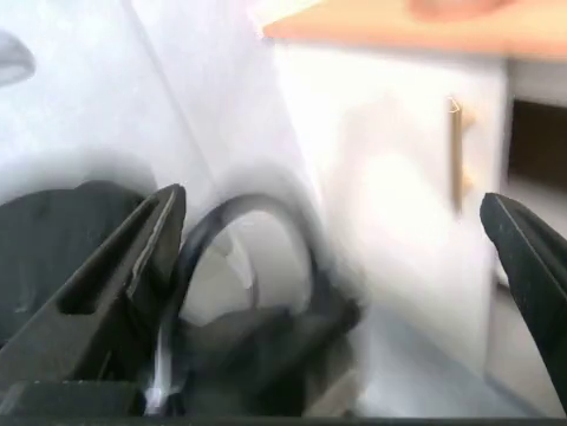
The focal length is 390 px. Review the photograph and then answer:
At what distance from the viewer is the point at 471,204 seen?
0.505 m

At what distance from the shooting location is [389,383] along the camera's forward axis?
91.1 cm

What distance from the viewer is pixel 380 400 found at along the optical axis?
893 millimetres

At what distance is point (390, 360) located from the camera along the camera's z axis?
3.061ft

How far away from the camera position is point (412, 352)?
0.930 m

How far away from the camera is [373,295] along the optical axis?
0.894 m

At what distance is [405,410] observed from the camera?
2.805ft

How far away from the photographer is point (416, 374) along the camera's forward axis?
35.38 inches
